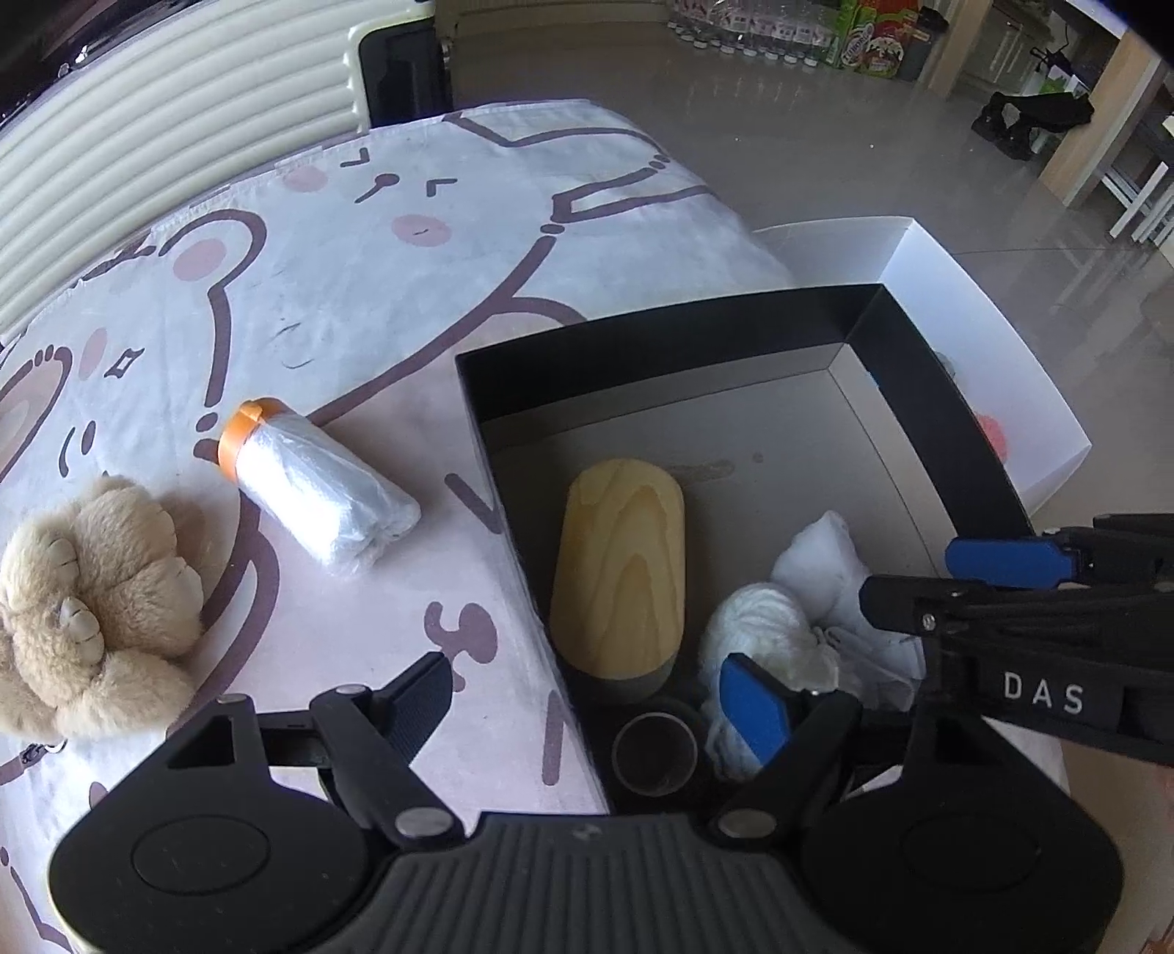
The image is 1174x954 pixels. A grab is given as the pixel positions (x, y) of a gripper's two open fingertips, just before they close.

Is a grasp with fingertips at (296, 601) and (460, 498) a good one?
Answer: No

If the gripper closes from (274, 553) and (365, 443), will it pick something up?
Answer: Yes

